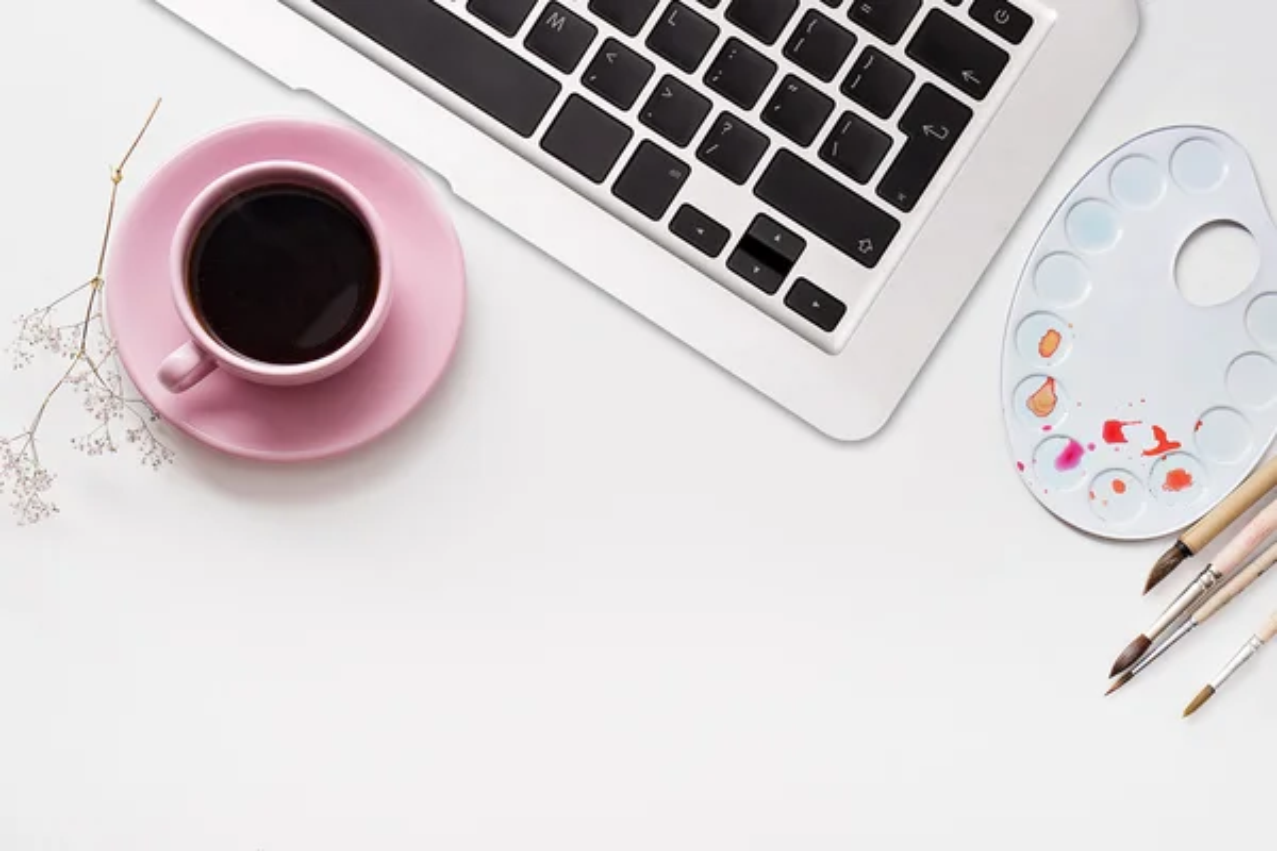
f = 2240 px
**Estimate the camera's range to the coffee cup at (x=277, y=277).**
25.5 in

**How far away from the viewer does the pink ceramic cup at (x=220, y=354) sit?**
24.8 in

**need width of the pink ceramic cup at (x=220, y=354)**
2.5 in

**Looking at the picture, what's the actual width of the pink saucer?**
4.2 in

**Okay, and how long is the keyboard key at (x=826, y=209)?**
1.7 in

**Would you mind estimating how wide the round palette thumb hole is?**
1.1 in

